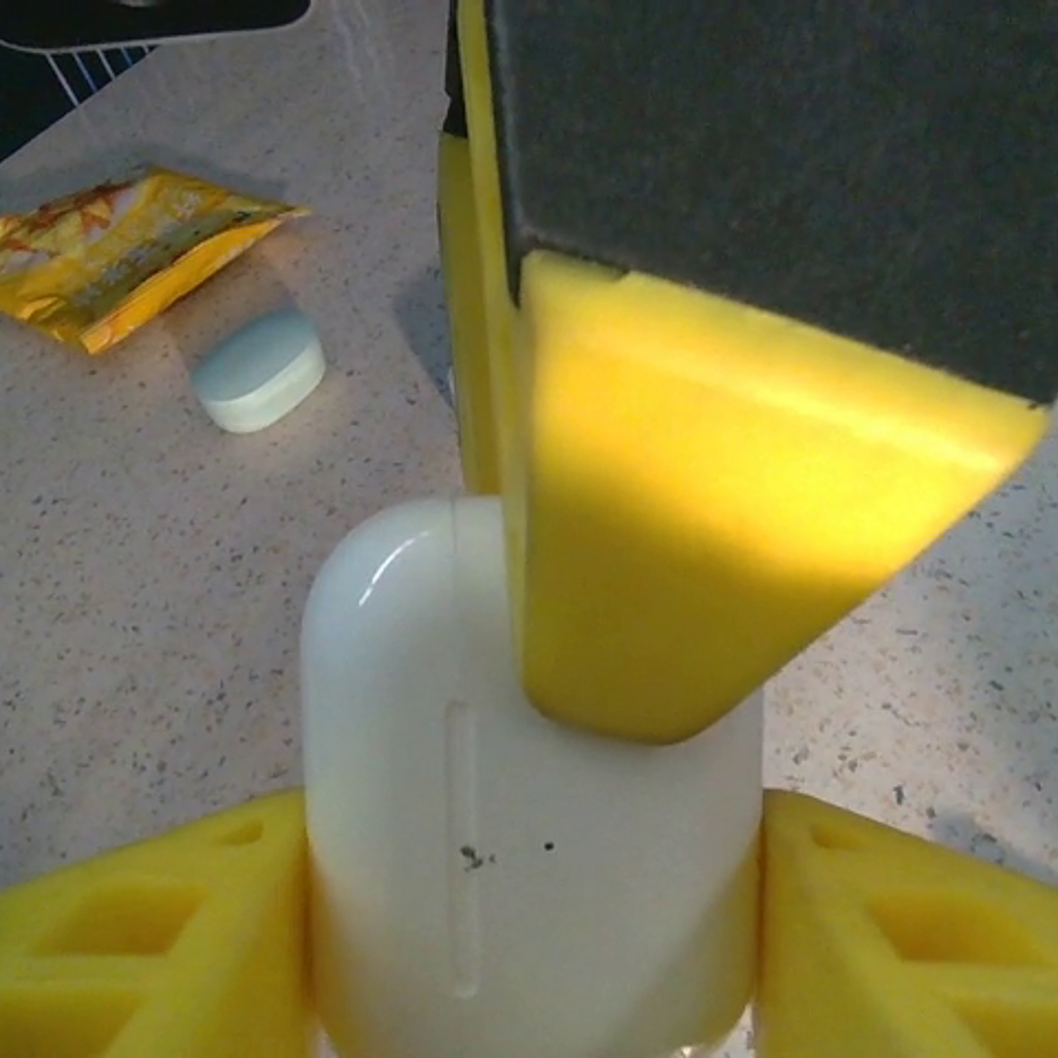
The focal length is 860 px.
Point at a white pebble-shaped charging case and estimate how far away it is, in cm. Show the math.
Position in the image: (505, 818)
Endpoints: (305, 776), (759, 776)
Apparent size = 759 − 305 = 454 px
True size ≈ 4.1 cm
Distance = focal length × true size ÷ apparent size = 860 × 4.1 ÷ 454 = 7.8 cm
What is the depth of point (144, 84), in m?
0.59
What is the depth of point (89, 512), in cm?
35.7
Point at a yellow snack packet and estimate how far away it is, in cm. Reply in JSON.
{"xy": [117, 232], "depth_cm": 45.1}
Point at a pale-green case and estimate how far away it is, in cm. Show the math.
Position in the image: (263, 366)
Endpoints: (206, 413), (316, 333)
Apparent size = √((316 − 206)² + (413 − 333)²) = 136 px
True size ≈ 5.7 cm
Distance = focal length × true size ÷ apparent size = 860 × 5.7 ÷ 136 = 36.0 cm
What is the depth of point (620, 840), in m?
0.07
